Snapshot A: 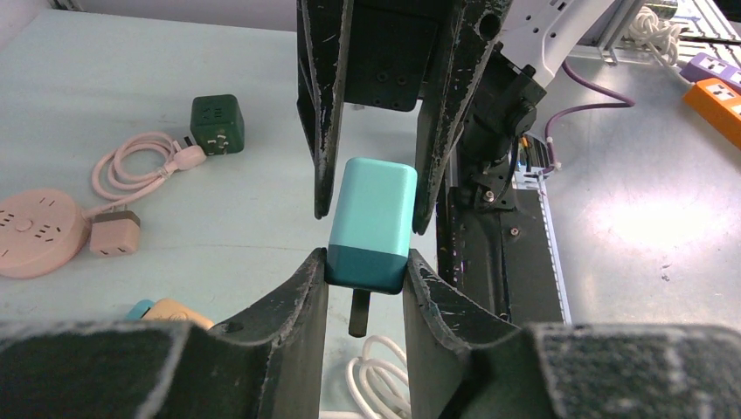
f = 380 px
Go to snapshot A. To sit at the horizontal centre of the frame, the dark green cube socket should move right.
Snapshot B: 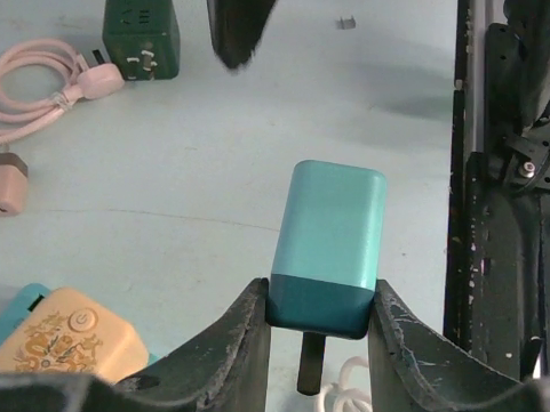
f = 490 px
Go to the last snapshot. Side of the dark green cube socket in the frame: left.
